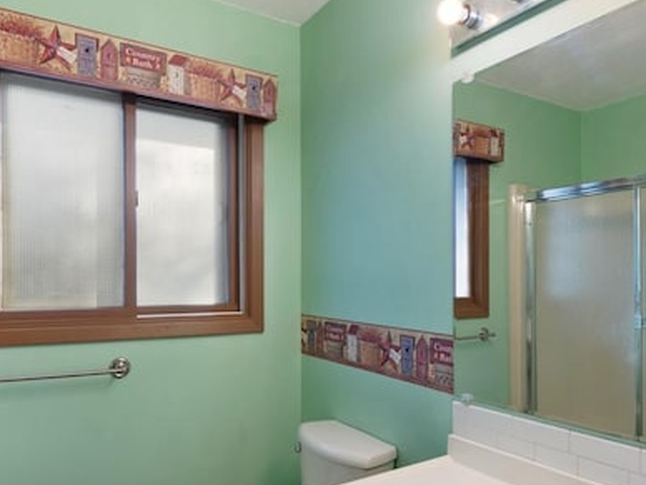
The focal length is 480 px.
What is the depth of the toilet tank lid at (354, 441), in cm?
158.1
